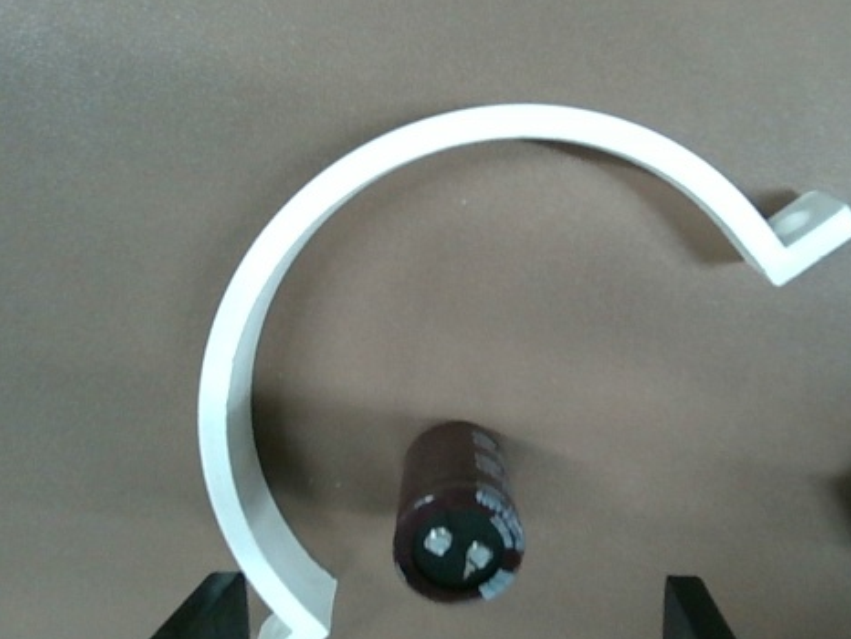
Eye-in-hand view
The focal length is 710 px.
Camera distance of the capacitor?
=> The camera is 156 mm from the capacitor.
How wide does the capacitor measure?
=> Just about 27 mm.
